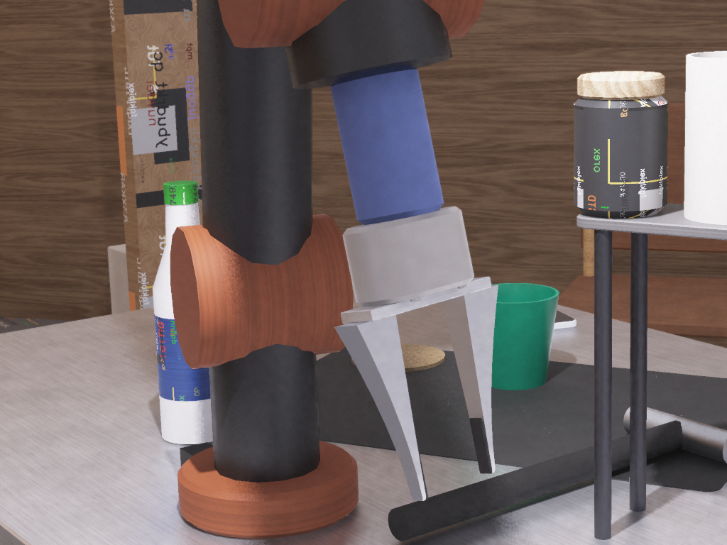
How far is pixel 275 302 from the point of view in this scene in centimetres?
109.6

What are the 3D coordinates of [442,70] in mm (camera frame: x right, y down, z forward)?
(237, -606, 4489)

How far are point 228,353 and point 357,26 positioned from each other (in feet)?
1.428

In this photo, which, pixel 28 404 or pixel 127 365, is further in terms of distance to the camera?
pixel 127 365

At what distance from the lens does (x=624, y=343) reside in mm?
1631

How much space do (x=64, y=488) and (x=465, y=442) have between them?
347 millimetres

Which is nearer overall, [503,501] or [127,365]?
[503,501]

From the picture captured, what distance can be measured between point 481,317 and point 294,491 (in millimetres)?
371

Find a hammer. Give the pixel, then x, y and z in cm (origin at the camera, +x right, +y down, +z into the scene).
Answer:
[554, 475], at (15.0, 15.9, 117.5)

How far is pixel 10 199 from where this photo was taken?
507.1cm

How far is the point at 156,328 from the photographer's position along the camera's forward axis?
1.332 meters

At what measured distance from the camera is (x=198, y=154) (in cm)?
298.2

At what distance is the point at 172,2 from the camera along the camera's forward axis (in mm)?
2898

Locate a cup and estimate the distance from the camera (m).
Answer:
[522, 335], 1.447 m

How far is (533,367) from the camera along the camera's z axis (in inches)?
57.61

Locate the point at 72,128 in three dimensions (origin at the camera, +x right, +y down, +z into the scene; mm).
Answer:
(-961, -476, 4937)

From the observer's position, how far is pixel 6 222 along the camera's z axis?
16.712 ft

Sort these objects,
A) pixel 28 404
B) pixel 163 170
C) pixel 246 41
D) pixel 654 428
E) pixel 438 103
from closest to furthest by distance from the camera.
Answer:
1. pixel 246 41
2. pixel 654 428
3. pixel 28 404
4. pixel 163 170
5. pixel 438 103

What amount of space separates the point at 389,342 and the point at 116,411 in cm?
74.9
